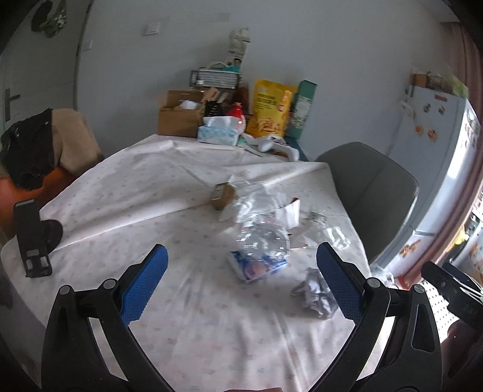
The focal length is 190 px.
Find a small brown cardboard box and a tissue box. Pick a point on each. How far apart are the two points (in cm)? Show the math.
Small brown cardboard box: at (175, 121), depth: about 63.3 cm
Tissue box: at (213, 135), depth: about 62.5 cm
Difference across the image: about 16.8 cm
Depth difference = 63.3 - 62.5 = 0.8 cm
Distance = sqrt(difference across the image^2 + depth difference^2) = sqrt(16.8^2 + 0.8^2) = 16.8 cm
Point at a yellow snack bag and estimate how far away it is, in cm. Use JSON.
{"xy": [272, 98], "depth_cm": 79.2}
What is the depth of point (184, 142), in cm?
56.5
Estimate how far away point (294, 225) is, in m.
0.35
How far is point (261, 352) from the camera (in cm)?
15.1
